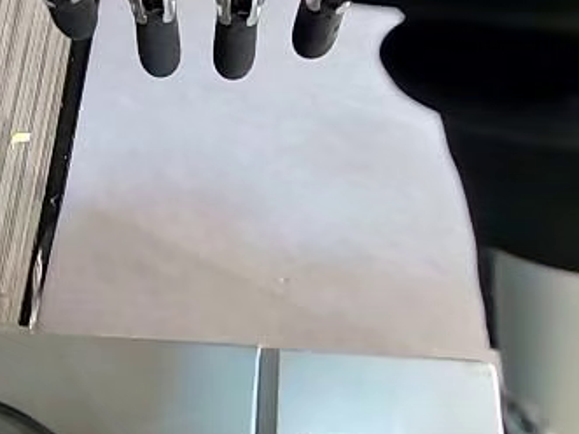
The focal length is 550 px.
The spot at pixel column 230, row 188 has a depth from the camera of 924 mm.
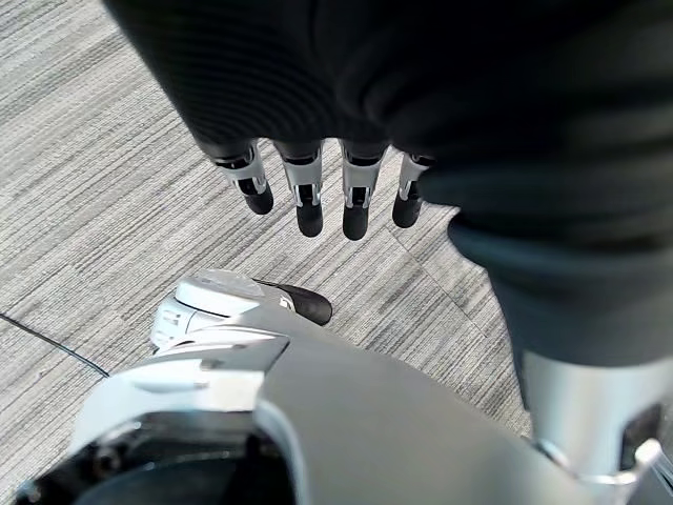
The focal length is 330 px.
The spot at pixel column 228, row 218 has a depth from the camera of 547 mm.
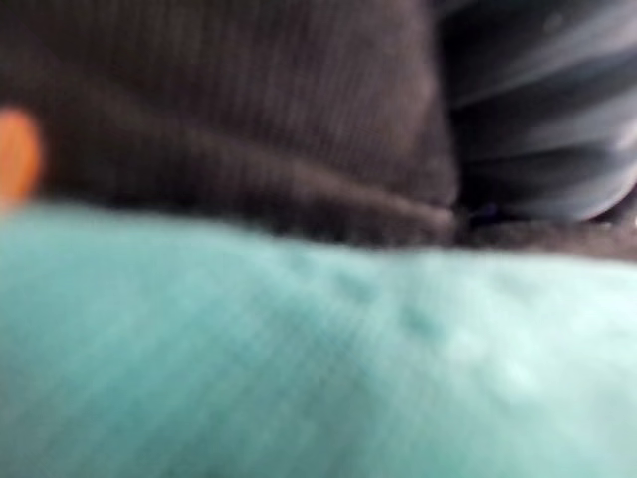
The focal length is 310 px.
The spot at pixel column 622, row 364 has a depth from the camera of 74 mm.
